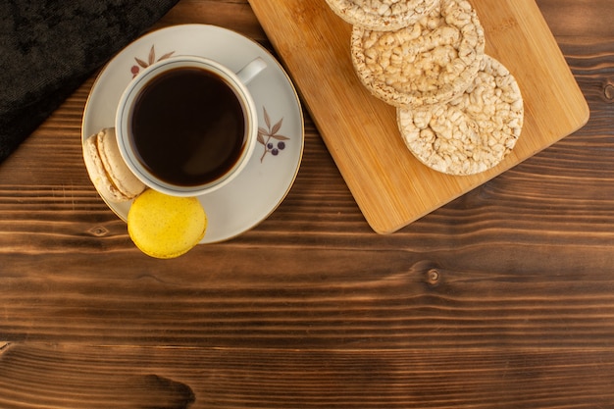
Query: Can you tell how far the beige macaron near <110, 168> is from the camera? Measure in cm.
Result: Approximately 47.7 cm.
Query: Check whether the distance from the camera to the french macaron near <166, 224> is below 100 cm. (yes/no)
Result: Yes.
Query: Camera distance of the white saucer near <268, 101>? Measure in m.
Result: Approximately 0.514 m.
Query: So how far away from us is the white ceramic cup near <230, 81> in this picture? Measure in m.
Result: Approximately 0.478 m.
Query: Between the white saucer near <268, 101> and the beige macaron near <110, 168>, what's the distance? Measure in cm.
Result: Approximately 11.3 cm.
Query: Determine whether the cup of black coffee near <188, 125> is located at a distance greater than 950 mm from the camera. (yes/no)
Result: No.
